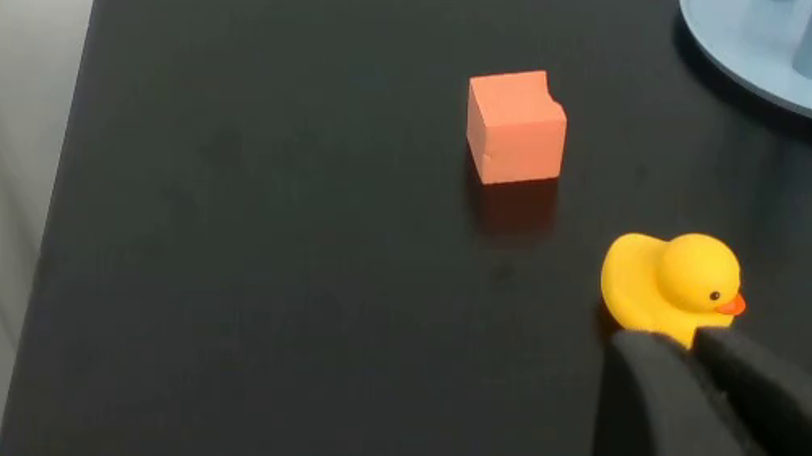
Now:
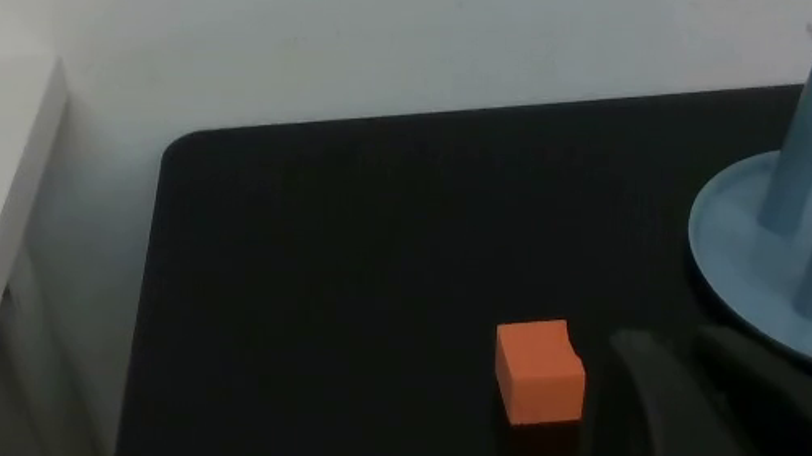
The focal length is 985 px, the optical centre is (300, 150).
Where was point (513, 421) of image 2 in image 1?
[486, 180]
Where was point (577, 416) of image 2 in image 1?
[556, 173]
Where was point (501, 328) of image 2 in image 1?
[474, 81]
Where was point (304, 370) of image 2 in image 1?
[256, 139]
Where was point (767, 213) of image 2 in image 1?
out of view
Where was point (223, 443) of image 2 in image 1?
[164, 208]
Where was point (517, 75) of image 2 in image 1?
out of view
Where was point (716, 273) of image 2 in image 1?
[711, 36]
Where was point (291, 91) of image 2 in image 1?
out of view
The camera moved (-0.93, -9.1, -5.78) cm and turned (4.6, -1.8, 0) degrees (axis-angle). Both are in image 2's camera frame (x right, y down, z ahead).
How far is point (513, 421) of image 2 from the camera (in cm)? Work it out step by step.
Same point in image 1: (486, 180)
Lens distortion: small
Without the rotation = (486, 180) rotated by (-4.6, 1.8, 0) degrees = (519, 260)
Shift in y = 260 - 421 = -161 px
Pixels from centre = 260 - 150 = 110 px
Depth = (focal length · move down - pixels from centre · move ahead) / shift = (985 · (-9.1) - 110 · (-5.78)) / (-161) = (-8963.5 - (-635.8)) / (-161) = -8327.7 / (-161) = 51.7 cm
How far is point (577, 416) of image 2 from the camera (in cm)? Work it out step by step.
Same point in image 1: (556, 173)
Lens distortion: small
Without the rotation = (556, 173) rotated by (-4.6, 1.8, 0) degrees = (591, 253)
Shift in y = 253 - 416 = -163 px
Pixels from centre = 253 - 150 = 103 px
Depth = (focal length · move down - pixels from centre · move ahead) / shift = (985 · (-9.1) - 103 · (-5.78)) / (-163) = (-8963.5 - (-595.34)) / (-163) = -8368.16 / (-163) = 51.3 cm
